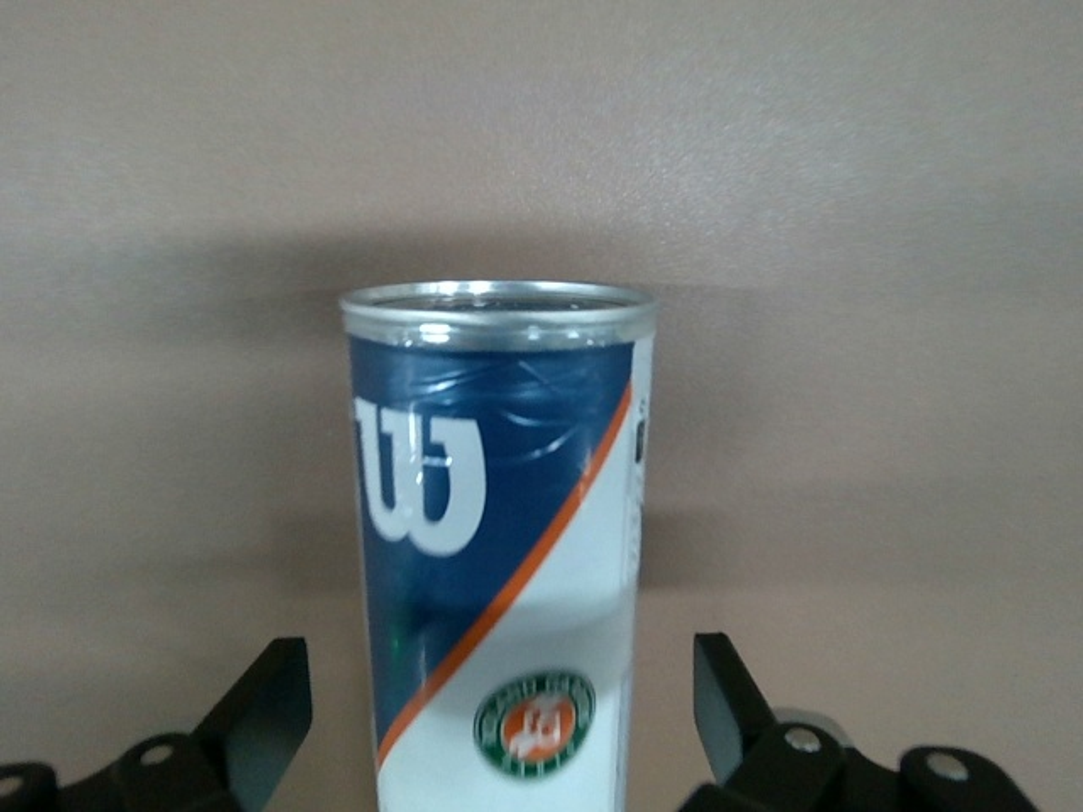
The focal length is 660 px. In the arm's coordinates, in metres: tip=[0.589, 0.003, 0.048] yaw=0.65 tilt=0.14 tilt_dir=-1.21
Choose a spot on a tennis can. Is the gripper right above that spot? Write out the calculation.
Tennis can: pixel (501, 559)
Where the gripper would land: (502, 646)
Offset right in the picture: about 0.004 m
Offset up in the picture: about 0.040 m
Picture right, in the arm's axes = (cos(yaw), sin(yaw)) = (cos(0.65), sin(0.65)) = (0.796, 0.605)
Picture up, in the arm's axes = (-sin(yaw), cos(yaw)) = (-0.605, 0.796)
Move = offset right * picture right + offset up * picture up = 0.004 * (0.796, 0.605) + 0.040 * (-0.605, 0.796) = (-0.021, 0.034) m
Goal = tip + move = (0.589, 0.003) + (-0.021, 0.034) = (0.568, 0.037) m
Distance to move = sqrt((-0.021)^2 + 0.034^2) = 0.040 m
Lined up (within 0.02 m)? 0.040 >= 0.02, so no
